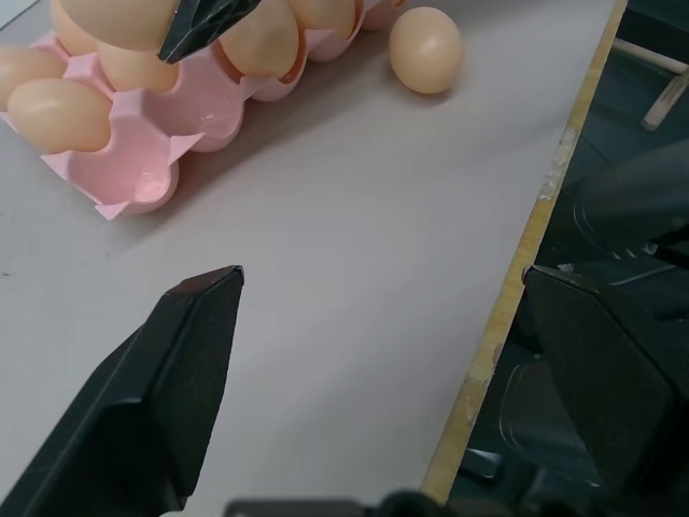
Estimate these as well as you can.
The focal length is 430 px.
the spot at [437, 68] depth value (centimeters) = 21.8
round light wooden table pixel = No round light wooden table visible
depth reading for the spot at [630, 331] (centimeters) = 6.8
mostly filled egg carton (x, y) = [140, 177]
